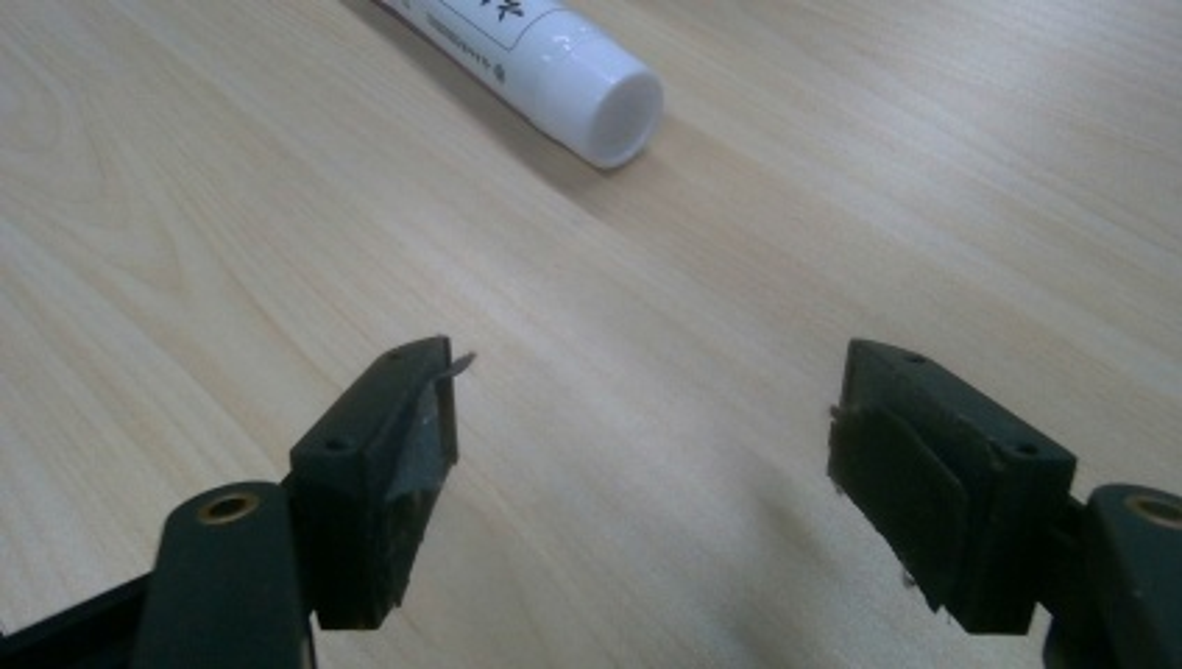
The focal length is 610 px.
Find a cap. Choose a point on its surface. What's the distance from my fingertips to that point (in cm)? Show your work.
Where the fingertips would meet: at (637, 369), depth ≈ 11.2 cm
Cap: at (600, 98), depth ≈ 14.9 cm
Ahead = object depth - fingertip depth = 14.9 - 11.2 = 3.7 cm
Right of the fingertips ≈ -0.6 cm
Down from the fingertips ≈ -6.4 cm
Distance = sqrt(ahead^2 + right^2 + down^2) = sqrt(3.7^2 + (-0.6)^2 + (-6.4)^2) = 7.4 cm
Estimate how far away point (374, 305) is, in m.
0.153
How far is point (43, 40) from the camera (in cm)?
20.8
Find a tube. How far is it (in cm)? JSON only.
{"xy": [539, 54], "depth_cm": 15.4}
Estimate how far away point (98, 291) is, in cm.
15.7
